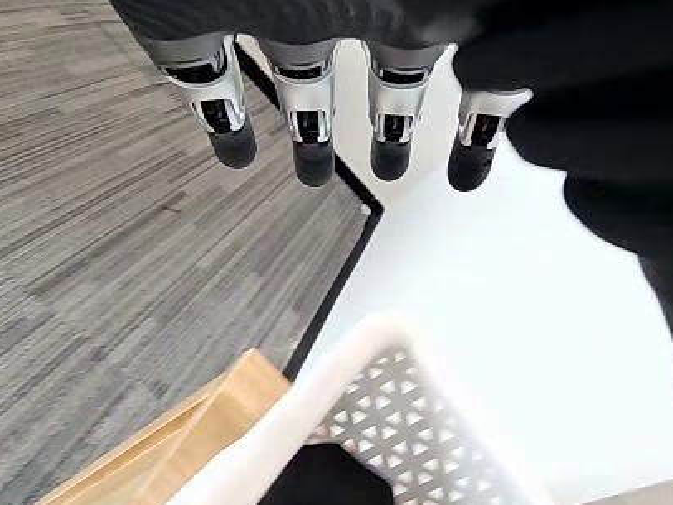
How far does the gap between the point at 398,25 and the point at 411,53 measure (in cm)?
6.1

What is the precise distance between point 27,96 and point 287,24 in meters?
0.913

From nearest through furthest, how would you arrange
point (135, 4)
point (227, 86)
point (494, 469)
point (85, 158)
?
point (135, 4) < point (227, 86) < point (494, 469) < point (85, 158)

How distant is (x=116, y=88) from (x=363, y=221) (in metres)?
0.605

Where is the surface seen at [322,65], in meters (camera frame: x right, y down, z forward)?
(-0.004, -0.056, 0.149)

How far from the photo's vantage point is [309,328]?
3.226 ft

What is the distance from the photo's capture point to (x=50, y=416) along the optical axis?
0.660m

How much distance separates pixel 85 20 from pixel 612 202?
113.4cm

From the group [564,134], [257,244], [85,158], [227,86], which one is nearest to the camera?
[564,134]

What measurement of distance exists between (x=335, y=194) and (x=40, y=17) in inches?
26.02

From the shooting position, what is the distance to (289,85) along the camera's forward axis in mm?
156

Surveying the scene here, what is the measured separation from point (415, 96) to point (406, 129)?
0.011m

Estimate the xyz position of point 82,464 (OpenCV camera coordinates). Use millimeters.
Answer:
(-295, 248, 659)

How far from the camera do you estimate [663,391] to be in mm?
343

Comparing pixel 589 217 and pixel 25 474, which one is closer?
pixel 589 217

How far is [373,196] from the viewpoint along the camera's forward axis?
55.13 inches

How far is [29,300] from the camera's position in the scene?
2.315ft

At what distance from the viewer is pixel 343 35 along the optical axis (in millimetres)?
87

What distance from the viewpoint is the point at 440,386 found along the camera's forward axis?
8.83 inches

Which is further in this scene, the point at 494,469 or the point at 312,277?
the point at 312,277

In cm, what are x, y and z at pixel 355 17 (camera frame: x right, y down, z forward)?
(0.3, -3.7, 7.6)

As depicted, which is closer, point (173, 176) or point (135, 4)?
point (135, 4)

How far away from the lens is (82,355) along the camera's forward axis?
2.346 ft
